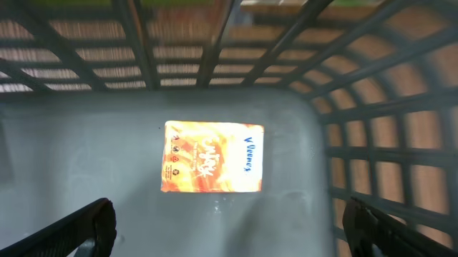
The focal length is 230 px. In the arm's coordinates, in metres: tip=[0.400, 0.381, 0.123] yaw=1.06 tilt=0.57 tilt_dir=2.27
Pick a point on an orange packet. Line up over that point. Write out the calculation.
Orange packet: at (213, 157)
Where the gripper would land: (204, 181)
Gap right in the picture ≈ 0.007 m
Gap up in the picture ≈ 0.019 m
Picture right, in the arm's axes = (cos(yaw), sin(yaw)) = (cos(1.06), sin(1.06)) = (0.489, 0.872)
Picture up, in the arm's axes = (-sin(yaw), cos(yaw)) = (-0.872, 0.489)
Move = gap right · picture right + gap up · picture up = 0.007 · (0.489, 0.872) + 0.019 · (-0.872, 0.489) = (-0.013, 0.015) m
Goal = tip + move = (0.400, 0.381) + (-0.013, 0.015) = (0.387, 0.396) m
Length of the move = √((-0.013)² + 0.015²) = 0.01985 m
Lined up before the move (within 0.02 m)? 0.01985 < 0.02, so yes
